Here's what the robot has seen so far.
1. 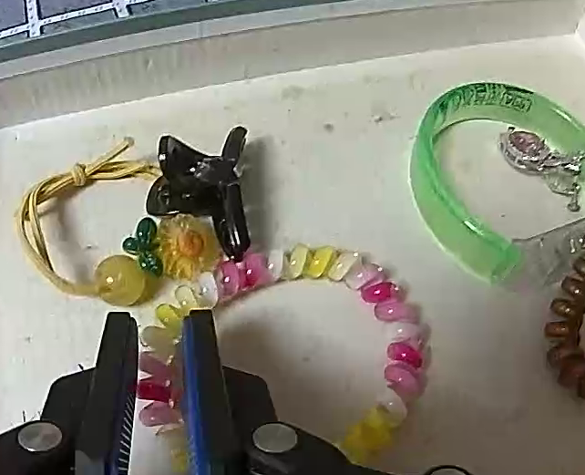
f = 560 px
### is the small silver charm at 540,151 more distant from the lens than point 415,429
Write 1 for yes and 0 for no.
1

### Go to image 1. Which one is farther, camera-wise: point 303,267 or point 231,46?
point 231,46

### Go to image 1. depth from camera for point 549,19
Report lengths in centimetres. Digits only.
22.0

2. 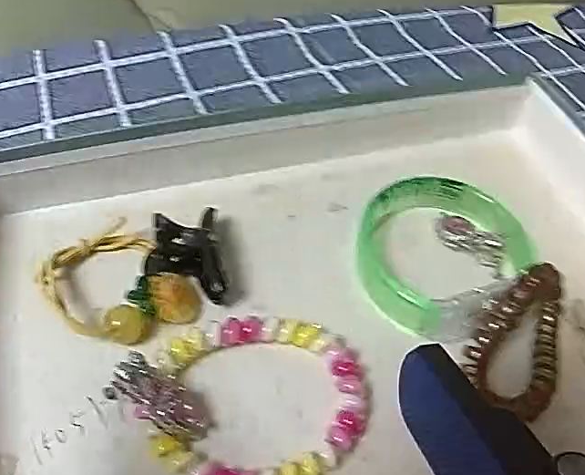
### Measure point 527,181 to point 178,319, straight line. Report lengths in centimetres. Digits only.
18.5

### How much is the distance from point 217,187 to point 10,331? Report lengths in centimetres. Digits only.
10.5

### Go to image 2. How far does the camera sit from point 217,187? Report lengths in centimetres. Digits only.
23.9

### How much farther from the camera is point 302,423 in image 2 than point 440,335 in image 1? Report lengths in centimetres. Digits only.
2.5

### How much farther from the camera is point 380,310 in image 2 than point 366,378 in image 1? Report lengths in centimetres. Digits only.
6.6

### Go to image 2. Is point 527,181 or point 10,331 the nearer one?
point 10,331

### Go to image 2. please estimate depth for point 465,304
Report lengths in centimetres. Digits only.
19.5

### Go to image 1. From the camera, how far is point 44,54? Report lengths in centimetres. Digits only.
15.8

